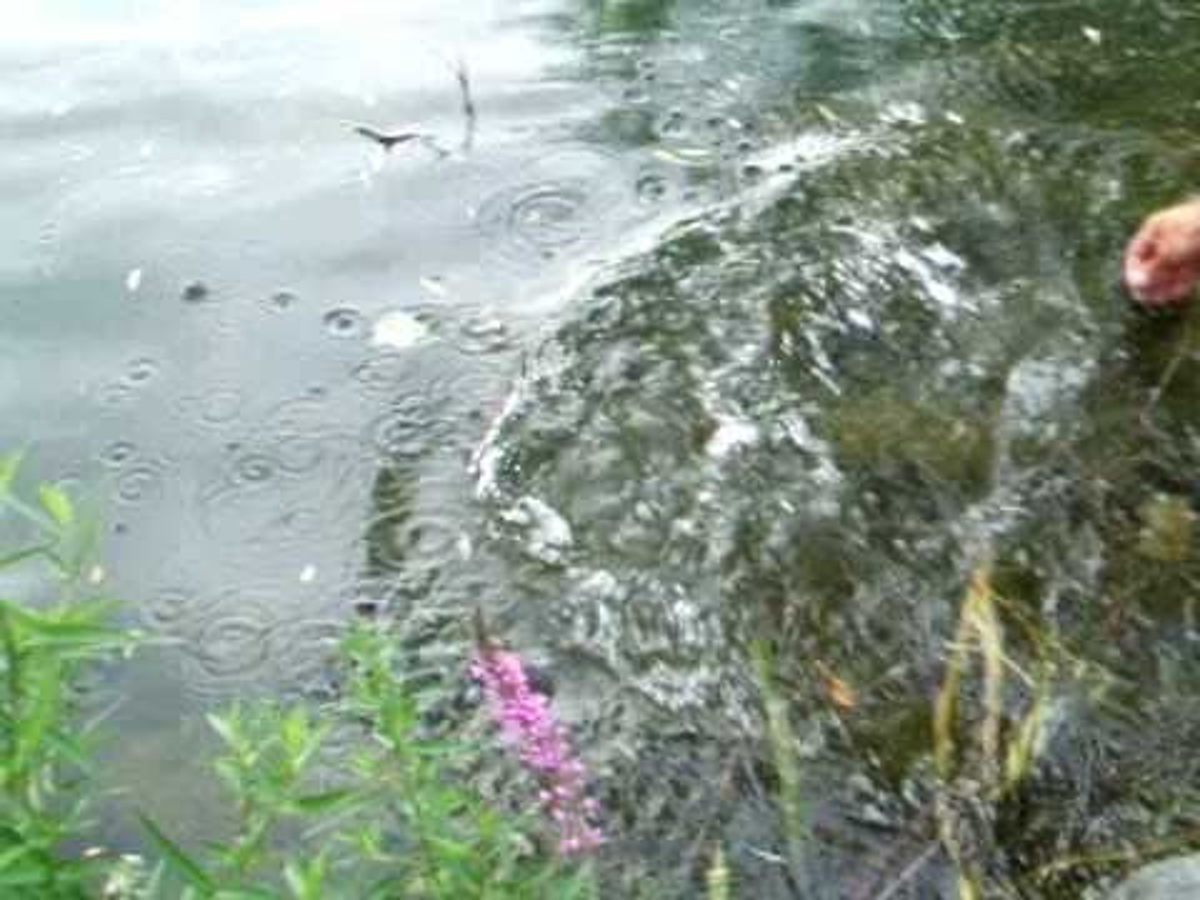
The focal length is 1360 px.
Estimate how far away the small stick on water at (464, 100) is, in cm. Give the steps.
Edges: (462, 60), (470, 150)
Real size ~ 34.4 cm
Size in pixels = sqrt((470 - 462)**2 + (150 - 60)**2) = 90 px
Distance = focal length * real size / size in pixels = 1360 * 34.4 / 90 = 519.8 cm
